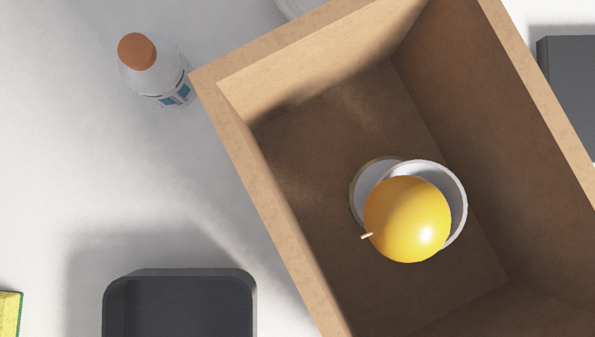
Operator: Guess how far pixel (468, 156) is from the lens. (Unit: m)
Robot: I'd estimate 0.440 meters.
Operator: Ranking pixel (456, 114) and pixel (426, 296) by distance from the camera, which comes out farther?
Robot: The farther one is pixel (426, 296).
Operator: Check: pixel (454, 241) nearer than 1 meter to camera?
Robot: yes
